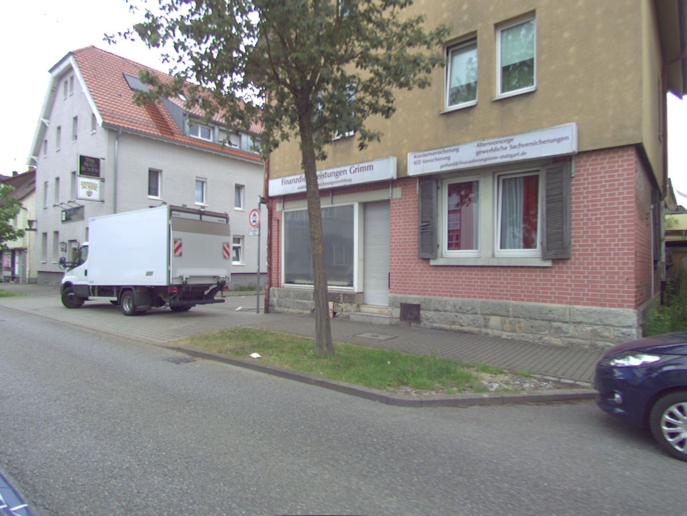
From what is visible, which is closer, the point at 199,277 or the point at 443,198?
the point at 443,198

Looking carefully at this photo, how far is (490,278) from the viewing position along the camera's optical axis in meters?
8.79

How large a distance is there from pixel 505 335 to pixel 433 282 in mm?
1817

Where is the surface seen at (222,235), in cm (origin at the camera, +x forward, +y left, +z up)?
(1268, 364, 65)

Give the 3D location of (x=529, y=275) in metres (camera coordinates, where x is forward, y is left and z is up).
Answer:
(8.31, -3.52, -0.32)

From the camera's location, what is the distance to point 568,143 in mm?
7654

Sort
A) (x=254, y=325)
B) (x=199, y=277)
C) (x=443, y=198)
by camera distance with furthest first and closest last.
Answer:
(x=199, y=277) → (x=254, y=325) → (x=443, y=198)

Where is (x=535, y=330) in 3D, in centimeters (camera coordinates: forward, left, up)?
(814, -356, -130)

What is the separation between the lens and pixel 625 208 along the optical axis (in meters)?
7.43

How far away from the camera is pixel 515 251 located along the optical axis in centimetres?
862

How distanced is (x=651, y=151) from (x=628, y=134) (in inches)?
34.6

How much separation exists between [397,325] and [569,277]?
3710mm

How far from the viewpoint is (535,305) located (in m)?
8.19

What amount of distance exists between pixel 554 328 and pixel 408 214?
3810 millimetres

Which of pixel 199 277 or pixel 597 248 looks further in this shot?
pixel 199 277

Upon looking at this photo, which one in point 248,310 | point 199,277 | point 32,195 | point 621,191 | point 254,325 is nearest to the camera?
point 621,191

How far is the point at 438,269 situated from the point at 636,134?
4157 mm

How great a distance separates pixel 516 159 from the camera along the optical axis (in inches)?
321

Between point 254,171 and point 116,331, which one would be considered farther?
point 254,171

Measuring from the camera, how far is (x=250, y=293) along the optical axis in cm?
2705

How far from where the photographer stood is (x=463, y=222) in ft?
31.6

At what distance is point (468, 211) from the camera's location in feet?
31.4

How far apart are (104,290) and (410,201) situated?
10.8m
